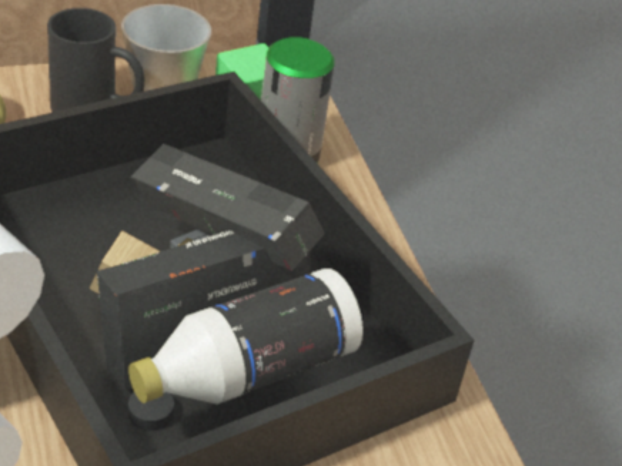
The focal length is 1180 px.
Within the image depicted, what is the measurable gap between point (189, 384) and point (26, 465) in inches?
5.52

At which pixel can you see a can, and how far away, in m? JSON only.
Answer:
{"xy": [300, 89], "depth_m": 1.109}

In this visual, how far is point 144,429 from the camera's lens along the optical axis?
0.918m

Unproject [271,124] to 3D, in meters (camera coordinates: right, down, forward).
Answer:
(-0.037, -0.102, 1.112)

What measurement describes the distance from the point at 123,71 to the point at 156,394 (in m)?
0.518

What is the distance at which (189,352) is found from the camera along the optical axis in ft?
2.817

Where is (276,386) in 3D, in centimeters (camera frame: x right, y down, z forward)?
(-2.8, 12.5, 96.7)

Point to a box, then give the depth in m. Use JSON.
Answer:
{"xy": [228, 204], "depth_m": 0.962}

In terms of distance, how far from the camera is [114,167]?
1151 millimetres

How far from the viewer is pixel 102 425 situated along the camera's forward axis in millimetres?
828

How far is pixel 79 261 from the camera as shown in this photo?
1.049 metres

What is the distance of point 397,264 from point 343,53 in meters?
1.649

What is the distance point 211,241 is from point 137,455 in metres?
0.177

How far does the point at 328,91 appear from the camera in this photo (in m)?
1.135

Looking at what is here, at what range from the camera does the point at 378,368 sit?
0.897 m

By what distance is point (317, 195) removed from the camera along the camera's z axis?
106.9 cm

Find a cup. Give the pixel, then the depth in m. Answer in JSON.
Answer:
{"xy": [169, 36], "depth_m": 1.260}
